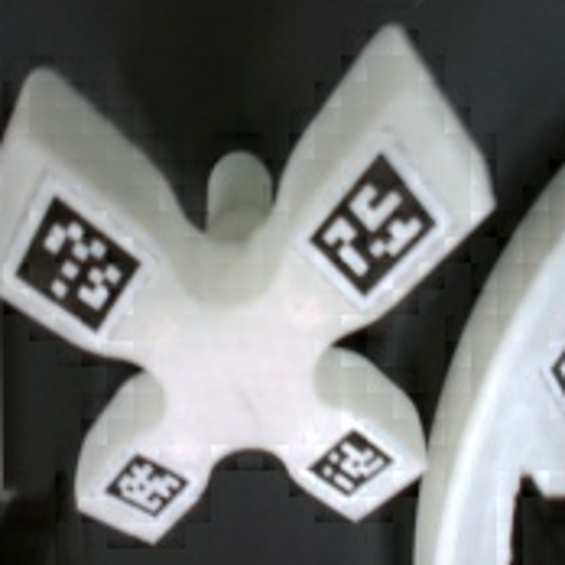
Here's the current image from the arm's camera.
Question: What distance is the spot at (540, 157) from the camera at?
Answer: 165 mm

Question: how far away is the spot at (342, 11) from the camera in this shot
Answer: 154 mm

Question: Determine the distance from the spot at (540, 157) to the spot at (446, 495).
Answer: 67 mm

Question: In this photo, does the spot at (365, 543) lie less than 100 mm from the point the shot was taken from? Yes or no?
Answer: no

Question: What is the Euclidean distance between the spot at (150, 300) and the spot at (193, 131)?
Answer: 52 mm

